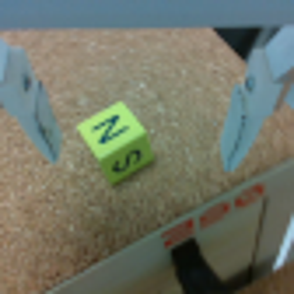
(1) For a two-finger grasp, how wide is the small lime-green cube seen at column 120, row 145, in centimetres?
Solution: 3.2cm.
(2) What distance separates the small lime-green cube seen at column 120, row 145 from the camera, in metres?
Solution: 0.223m.
